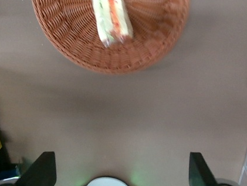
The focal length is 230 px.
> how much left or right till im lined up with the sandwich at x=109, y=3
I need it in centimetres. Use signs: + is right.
-4.0
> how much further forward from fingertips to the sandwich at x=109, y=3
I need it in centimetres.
24.8
